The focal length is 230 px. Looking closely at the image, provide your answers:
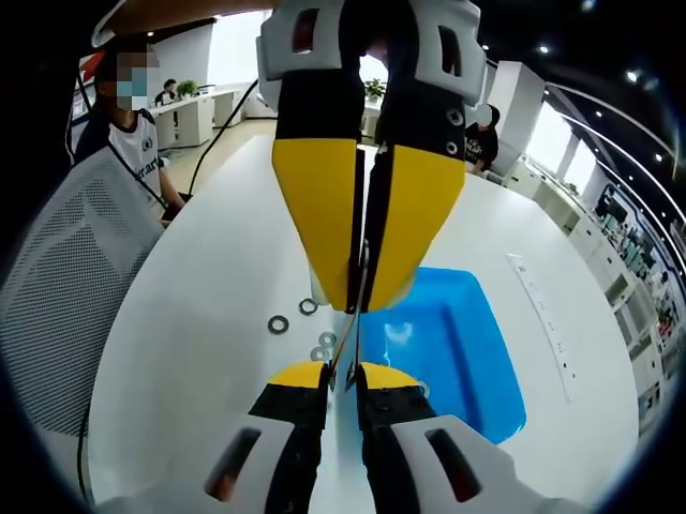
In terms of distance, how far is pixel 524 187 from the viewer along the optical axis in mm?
2237

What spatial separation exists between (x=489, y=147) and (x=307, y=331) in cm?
214.9

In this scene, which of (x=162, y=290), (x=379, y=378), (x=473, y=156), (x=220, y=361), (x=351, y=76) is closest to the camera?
(x=351, y=76)

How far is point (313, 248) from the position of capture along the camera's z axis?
0.057 m

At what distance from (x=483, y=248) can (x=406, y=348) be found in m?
0.262

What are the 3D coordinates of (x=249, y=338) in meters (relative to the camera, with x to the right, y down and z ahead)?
(-0.084, 0.067, 0.178)

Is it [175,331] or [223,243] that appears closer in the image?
[175,331]

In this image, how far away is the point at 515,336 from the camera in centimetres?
22.4

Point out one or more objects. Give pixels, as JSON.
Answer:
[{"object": "grey mesh chair", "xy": [80, 278]}]

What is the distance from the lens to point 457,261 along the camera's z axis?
0.306 meters

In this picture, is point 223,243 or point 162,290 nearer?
point 162,290

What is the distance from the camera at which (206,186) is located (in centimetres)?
33.8

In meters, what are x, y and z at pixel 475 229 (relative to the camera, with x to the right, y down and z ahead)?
(0.254, -0.063, 0.389)

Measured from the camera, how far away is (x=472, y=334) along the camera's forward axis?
19.3 centimetres

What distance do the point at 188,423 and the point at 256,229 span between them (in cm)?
23.9

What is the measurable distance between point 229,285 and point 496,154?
2215 mm

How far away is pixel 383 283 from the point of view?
0.202 ft

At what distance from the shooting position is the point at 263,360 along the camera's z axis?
0.167 metres
